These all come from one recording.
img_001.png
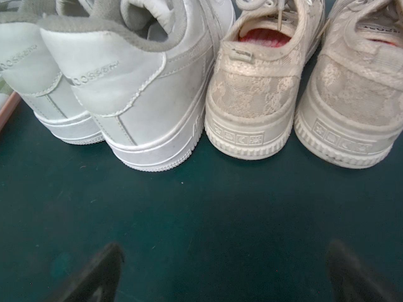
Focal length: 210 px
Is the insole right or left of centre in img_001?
right
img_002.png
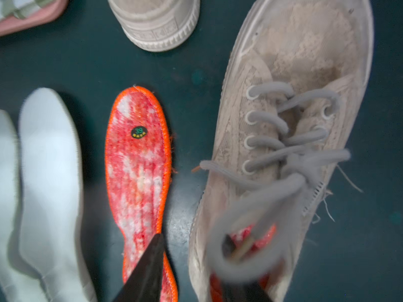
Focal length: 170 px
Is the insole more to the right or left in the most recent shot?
left
